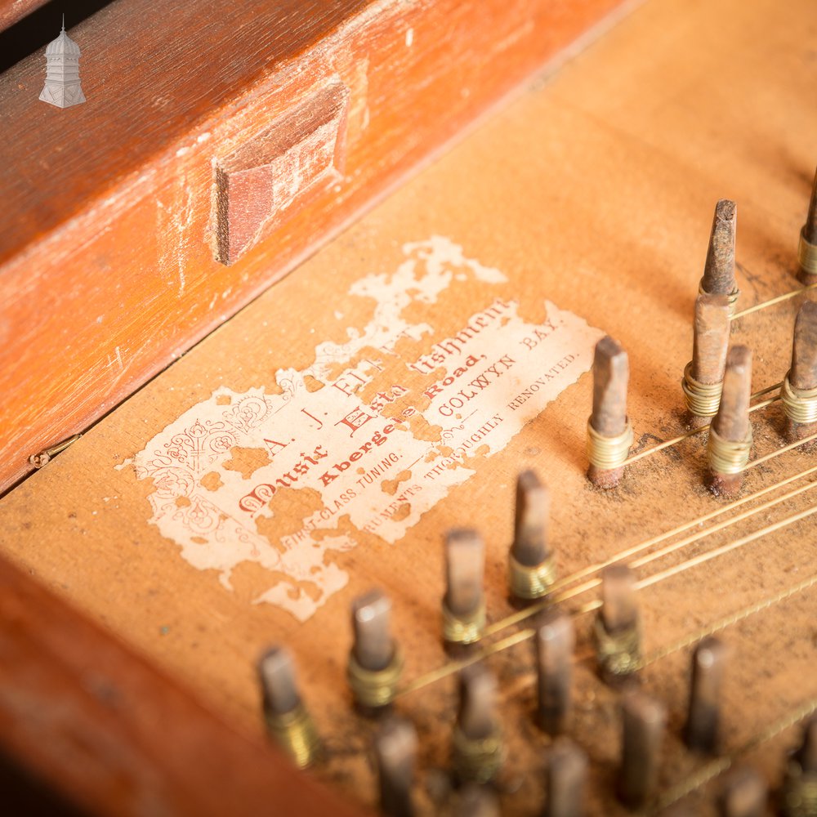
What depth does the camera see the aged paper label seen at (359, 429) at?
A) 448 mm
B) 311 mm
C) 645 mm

B) 311 mm

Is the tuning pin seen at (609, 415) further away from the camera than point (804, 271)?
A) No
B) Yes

A) No

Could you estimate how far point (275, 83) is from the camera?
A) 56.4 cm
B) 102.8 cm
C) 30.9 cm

C) 30.9 cm

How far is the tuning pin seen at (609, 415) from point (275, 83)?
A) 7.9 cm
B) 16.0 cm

A) 7.9 cm

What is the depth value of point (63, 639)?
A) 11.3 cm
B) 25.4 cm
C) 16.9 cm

B) 25.4 cm

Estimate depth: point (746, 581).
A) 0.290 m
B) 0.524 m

A) 0.290 m

